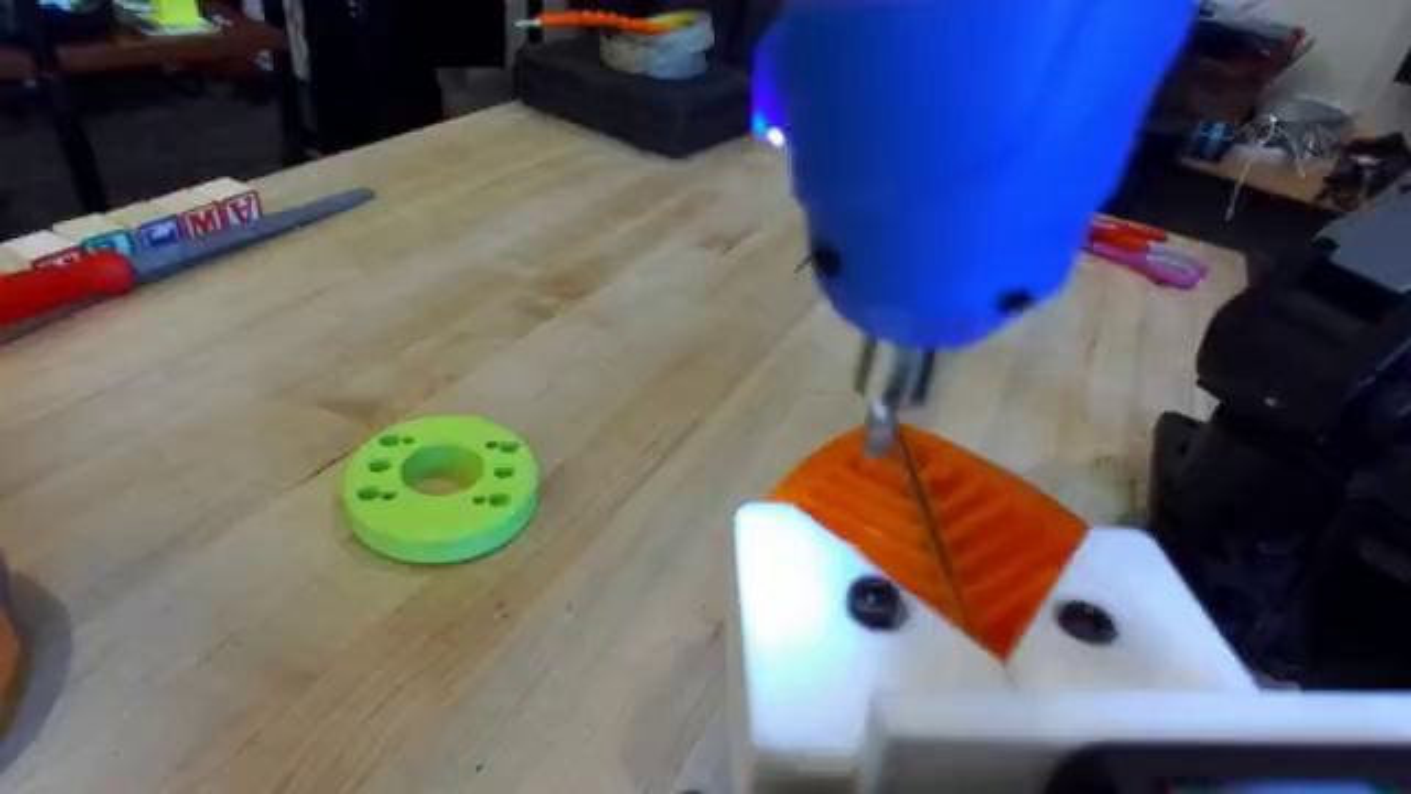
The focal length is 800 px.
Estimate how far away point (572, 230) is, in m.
0.656
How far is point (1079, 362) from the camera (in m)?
0.588
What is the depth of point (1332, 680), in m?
0.372
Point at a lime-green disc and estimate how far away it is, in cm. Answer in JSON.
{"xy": [444, 473], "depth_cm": 40.1}
